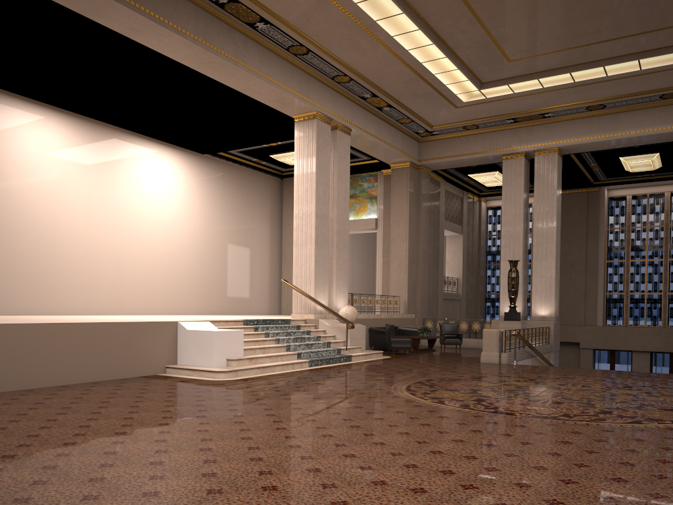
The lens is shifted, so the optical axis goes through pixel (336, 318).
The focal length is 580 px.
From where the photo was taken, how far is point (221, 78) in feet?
42.4

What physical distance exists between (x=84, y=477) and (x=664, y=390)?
8.89 metres

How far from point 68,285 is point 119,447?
1169cm

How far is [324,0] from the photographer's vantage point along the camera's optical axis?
1140 centimetres

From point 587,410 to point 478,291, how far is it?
1931 centimetres

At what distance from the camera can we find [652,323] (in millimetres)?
23196

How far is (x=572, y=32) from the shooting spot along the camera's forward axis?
12.8 m

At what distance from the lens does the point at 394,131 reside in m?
18.6

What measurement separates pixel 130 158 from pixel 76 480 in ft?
48.3

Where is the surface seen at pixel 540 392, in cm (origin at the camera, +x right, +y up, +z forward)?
(315, -114, 893)

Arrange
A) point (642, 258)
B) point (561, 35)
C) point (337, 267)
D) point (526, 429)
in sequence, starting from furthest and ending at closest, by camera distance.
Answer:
point (642, 258), point (337, 267), point (561, 35), point (526, 429)

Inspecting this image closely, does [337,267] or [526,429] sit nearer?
[526,429]

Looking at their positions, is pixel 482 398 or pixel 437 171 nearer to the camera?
pixel 482 398

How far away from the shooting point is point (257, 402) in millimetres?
7578

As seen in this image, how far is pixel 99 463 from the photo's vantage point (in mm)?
4540

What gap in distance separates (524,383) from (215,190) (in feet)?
44.4

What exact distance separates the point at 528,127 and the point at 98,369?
15.0 metres

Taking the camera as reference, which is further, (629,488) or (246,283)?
(246,283)

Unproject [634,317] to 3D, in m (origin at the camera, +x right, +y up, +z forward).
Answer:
(12.11, 0.07, 23.52)

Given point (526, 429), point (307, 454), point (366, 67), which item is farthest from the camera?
point (366, 67)

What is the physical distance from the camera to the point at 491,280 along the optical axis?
87.3 ft

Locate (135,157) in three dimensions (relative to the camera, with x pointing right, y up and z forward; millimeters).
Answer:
(-5925, 4764, 17088)

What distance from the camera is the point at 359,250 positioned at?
93.4ft
